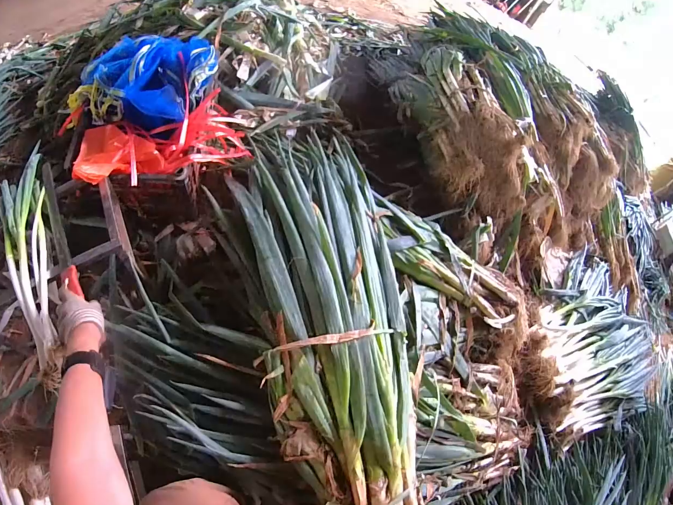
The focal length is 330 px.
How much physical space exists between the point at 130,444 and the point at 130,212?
658 millimetres

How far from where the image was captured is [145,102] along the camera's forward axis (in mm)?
653

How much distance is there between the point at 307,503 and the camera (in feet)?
1.702

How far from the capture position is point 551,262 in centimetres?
141.1

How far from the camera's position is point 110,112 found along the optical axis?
66.7 cm

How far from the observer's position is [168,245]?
2.835 ft

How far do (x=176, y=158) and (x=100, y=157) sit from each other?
193mm

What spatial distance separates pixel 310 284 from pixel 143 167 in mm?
493

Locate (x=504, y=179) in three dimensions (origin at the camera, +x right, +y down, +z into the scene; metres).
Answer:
(0.613, -0.276, 1.084)

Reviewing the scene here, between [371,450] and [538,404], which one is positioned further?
[538,404]

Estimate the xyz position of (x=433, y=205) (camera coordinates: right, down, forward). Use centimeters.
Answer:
(35.9, -17.8, 118.9)

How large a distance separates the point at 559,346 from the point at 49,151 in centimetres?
216.4

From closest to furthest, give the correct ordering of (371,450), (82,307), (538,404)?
(82,307) < (371,450) < (538,404)

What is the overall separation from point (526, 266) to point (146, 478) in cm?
150.5

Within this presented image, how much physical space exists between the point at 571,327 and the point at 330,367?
3.712ft

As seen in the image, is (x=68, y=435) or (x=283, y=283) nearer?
(x=68, y=435)

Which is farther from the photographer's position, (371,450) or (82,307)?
(371,450)

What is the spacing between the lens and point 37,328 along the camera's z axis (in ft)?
1.264

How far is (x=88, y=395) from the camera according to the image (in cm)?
26.0

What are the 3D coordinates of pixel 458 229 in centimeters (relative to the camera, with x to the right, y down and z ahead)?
(43.0, -8.6, 112.2)

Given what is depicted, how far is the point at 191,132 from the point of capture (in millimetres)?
694

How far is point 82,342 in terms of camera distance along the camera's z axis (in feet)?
1.135

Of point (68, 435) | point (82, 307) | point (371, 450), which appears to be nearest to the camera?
point (68, 435)
